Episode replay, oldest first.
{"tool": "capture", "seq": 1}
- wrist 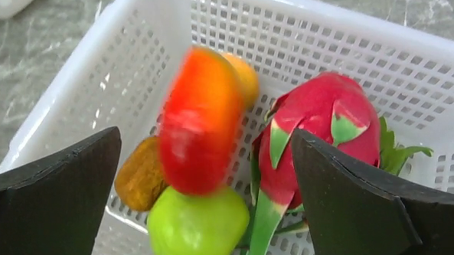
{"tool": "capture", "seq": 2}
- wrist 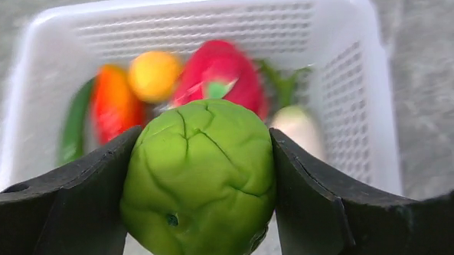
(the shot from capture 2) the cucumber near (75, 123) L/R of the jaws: Left
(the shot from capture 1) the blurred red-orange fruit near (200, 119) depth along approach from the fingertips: 0.027 m
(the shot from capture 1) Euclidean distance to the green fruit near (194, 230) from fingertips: 0.093 m
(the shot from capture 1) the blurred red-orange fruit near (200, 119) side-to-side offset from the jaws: Left 0.004 m
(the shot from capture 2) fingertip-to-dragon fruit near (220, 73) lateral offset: Right 0.010 m
